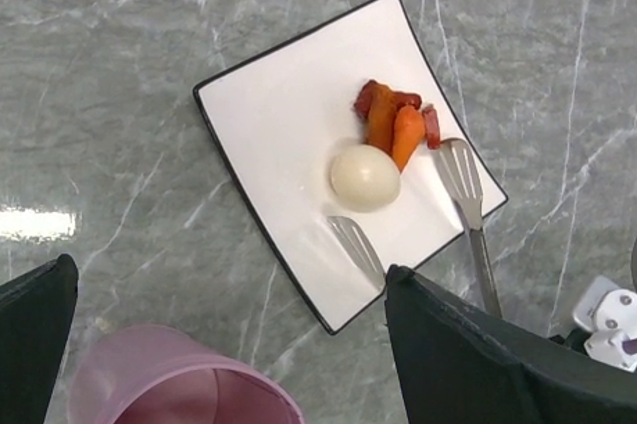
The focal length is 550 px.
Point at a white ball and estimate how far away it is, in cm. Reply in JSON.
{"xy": [365, 178], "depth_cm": 41.9}
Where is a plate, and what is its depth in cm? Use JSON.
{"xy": [278, 115], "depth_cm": 42.8}
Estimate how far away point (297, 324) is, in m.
0.432
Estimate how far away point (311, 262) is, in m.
0.423
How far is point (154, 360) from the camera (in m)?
0.263
